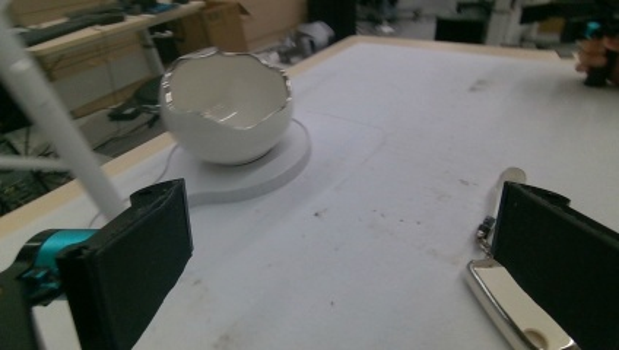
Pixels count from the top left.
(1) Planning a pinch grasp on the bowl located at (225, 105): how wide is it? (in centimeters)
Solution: roughly 12.7 cm
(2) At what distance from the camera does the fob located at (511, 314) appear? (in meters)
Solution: roughly 0.193 m
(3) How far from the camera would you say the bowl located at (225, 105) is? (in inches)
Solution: roughly 15.0 in
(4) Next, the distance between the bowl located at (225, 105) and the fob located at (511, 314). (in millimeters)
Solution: roughly 339 mm
